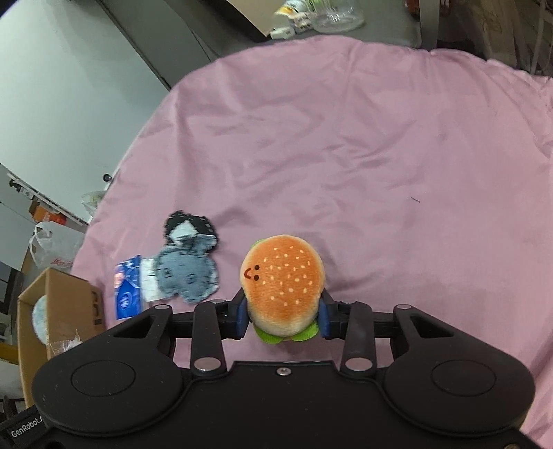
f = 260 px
Q: the depth at the point at (439,265) (centimetres)? Reply in plain English.
A: 16.5 centimetres.
Q: Estimate the true distance between the point at (399,57) and the point seen at (283,280). Use centimetres. Reply in plain English.
A: It comes to 32.7 centimetres.
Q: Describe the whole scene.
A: A black gripper reaches in from the bottom of the view, with a round orange object between its fingers, above a surface covered by a pink cloth. To the left of the orange object are a few small patterned items in blue, grey and black, and an open cardboard box sits near the left edge. Some clear and white items are partly visible at the top.
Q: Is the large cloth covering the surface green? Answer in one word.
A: No
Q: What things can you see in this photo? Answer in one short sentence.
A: There is an orange ball-like object with some green at its edges, a few small patterned items in blue, grey and black, a brown cardboard box, a pink cloth and a black gripper.
Q: Which is nearer in depth, the point seen at (283,280) or the point at (156,112)? Reply in plain English.
A: The point seen at (283,280), I think.
